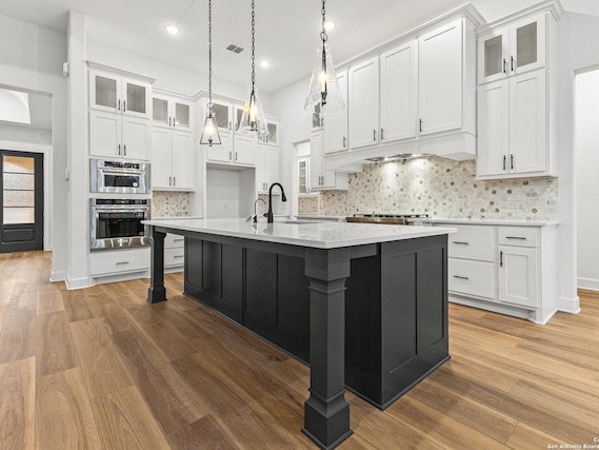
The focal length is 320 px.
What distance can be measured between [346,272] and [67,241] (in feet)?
14.9

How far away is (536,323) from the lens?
9.04 ft

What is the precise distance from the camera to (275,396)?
1.68 m

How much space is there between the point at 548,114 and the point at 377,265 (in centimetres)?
255

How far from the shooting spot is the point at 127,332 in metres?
2.57

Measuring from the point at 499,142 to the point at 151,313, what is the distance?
3.76m

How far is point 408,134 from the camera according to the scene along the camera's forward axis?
146 inches

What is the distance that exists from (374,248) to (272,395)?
0.94 metres

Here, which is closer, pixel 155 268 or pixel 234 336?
pixel 234 336

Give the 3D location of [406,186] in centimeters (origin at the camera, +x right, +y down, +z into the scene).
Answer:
(144, -52, 429)

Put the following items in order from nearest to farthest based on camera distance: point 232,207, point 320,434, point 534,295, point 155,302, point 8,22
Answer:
1. point 320,434
2. point 534,295
3. point 155,302
4. point 8,22
5. point 232,207

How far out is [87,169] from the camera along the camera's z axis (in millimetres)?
4088

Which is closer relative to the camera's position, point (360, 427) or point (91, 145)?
point (360, 427)

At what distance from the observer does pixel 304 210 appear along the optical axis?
6.16 m

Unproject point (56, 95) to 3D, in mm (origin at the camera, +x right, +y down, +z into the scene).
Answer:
(-3249, -1732, 4305)

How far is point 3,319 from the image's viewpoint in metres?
2.85

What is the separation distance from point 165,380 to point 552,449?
186 centimetres

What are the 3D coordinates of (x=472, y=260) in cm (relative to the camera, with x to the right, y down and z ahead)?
(170, 35, 314)

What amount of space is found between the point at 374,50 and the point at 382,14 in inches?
18.0

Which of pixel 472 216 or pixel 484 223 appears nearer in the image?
pixel 484 223

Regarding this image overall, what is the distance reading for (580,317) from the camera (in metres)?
2.87

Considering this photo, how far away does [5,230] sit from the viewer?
23.7ft

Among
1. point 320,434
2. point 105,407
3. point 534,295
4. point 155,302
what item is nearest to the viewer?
point 320,434
